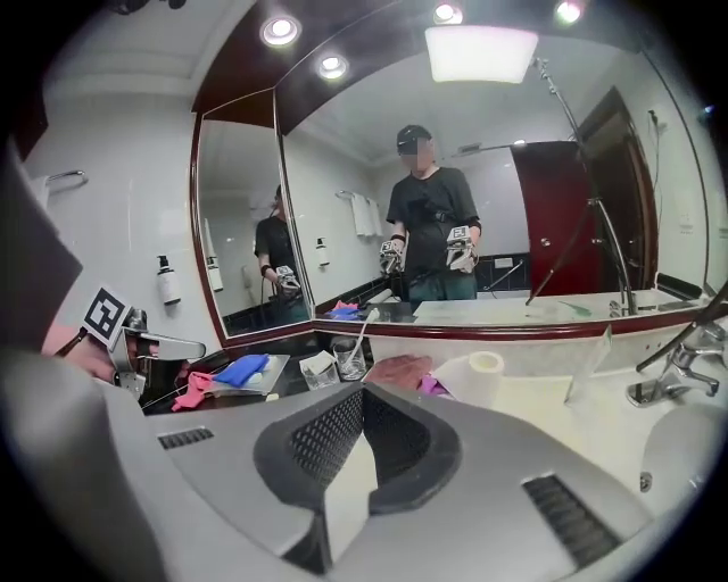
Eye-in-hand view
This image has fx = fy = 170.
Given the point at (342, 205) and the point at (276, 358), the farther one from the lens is the point at (342, 205).
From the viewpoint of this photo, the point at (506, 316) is 599 mm away.
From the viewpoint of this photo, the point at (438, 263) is 917 mm away.
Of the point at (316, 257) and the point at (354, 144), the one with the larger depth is the point at (354, 144).
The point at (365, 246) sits 1483 mm from the camera.
